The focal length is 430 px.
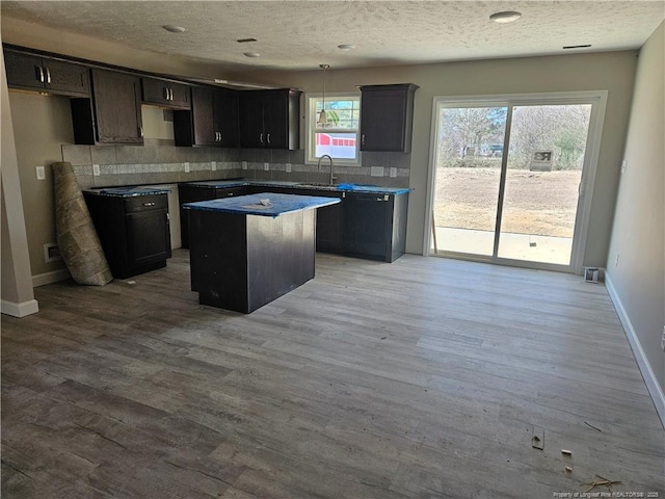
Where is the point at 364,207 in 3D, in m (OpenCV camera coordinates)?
(0.41, -0.55, 5.59)

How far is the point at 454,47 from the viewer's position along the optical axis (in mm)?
4586

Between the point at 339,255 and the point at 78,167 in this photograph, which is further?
the point at 339,255

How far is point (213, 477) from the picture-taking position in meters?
1.87

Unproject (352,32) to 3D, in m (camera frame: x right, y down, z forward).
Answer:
(0.19, -2.06, 4.10)

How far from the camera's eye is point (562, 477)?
1916 mm

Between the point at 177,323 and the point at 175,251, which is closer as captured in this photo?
the point at 177,323

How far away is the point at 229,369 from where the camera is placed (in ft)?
9.16

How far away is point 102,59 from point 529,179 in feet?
17.0

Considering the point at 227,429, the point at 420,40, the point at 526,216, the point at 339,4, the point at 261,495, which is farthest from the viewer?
the point at 526,216

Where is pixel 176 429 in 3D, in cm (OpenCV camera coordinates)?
(-80, 92, 219)

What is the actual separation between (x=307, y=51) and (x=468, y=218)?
294 centimetres

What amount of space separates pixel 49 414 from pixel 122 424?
430mm

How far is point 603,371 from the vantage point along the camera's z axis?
9.39 feet

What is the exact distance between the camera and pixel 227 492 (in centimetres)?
179

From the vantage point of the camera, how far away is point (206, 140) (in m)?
6.02

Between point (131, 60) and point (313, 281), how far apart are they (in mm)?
3439

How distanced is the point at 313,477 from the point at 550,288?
12.1ft

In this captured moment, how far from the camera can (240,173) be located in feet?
23.2

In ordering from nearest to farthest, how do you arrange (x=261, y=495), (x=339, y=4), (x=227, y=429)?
1. (x=261, y=495)
2. (x=227, y=429)
3. (x=339, y=4)

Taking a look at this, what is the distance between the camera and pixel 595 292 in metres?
4.52

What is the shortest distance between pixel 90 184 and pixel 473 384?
443cm

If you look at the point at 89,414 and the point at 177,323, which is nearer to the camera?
the point at 89,414
